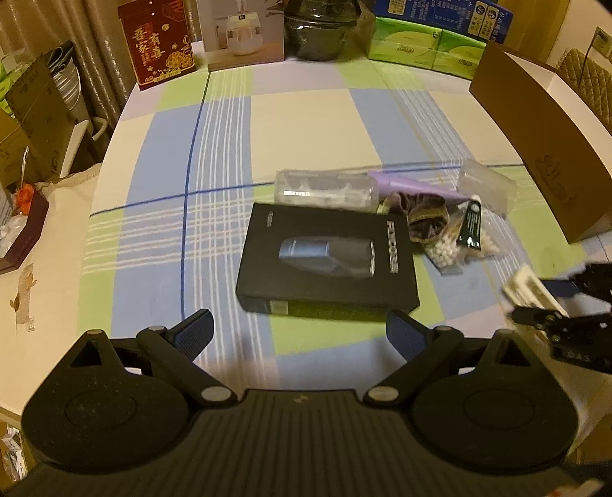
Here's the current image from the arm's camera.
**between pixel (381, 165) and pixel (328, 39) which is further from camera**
Pixel (328, 39).

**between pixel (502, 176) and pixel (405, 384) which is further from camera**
Pixel (502, 176).

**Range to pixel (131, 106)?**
36.7 cm.

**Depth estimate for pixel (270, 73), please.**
40.6 cm.

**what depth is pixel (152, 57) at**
34.3 cm.

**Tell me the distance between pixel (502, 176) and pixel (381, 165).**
15.8 cm.

